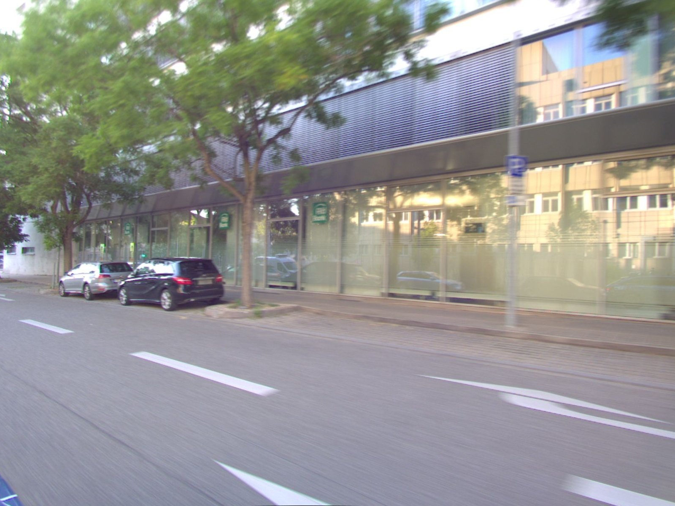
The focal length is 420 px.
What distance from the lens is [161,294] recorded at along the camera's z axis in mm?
12047

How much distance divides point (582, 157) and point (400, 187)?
16.4ft

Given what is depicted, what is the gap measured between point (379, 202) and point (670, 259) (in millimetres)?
7313

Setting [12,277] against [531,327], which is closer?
[531,327]

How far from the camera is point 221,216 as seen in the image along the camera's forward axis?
59.5 ft

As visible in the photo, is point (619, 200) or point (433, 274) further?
point (433, 274)

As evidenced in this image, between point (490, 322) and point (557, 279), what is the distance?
7.76 feet

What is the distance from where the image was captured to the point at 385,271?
42.9 ft

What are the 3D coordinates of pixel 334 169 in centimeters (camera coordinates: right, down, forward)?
(-10, -240, 1251)

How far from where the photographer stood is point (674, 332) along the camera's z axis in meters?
8.15

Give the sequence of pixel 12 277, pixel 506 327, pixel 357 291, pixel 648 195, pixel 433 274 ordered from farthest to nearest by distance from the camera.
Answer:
pixel 12 277 → pixel 357 291 → pixel 433 274 → pixel 648 195 → pixel 506 327

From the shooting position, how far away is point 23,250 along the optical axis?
1294 inches

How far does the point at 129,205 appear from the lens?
2073cm

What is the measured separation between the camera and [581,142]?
31.1 feet

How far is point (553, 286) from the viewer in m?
10.4

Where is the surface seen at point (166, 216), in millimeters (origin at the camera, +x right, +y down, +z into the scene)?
(-9422, -1977, 22561)

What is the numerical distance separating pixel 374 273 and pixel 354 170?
3.32 metres

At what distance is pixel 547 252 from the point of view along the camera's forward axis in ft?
34.5

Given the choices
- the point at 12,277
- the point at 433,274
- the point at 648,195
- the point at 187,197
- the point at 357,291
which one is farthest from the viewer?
the point at 12,277

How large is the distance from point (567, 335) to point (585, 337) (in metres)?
0.27

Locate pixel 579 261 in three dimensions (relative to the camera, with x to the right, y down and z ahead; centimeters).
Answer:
(554, 19, 1013)

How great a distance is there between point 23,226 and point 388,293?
110 feet

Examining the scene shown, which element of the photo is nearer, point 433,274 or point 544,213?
point 544,213
